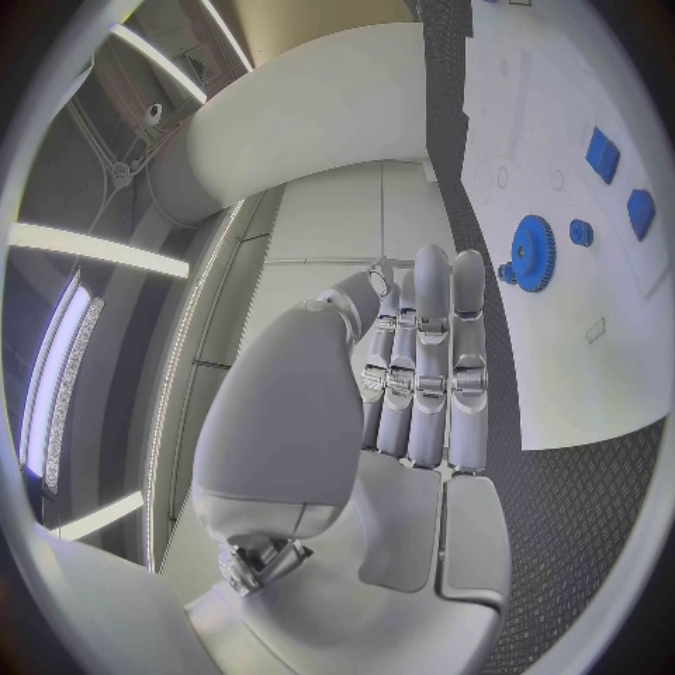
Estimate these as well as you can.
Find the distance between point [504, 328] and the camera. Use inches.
7.8
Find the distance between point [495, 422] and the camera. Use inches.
8.4
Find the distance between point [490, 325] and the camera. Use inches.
9.5
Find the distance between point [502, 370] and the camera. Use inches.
8.0
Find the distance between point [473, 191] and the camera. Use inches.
9.4
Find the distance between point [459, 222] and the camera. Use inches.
13.0
